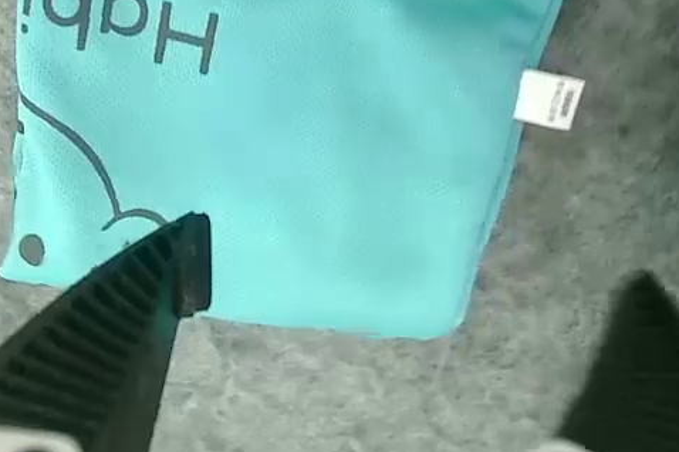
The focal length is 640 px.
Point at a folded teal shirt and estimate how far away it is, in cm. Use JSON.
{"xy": [314, 61], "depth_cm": 20.0}
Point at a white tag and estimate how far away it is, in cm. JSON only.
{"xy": [547, 98], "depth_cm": 19.5}
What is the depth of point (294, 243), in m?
0.220
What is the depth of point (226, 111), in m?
0.207
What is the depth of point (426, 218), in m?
0.212
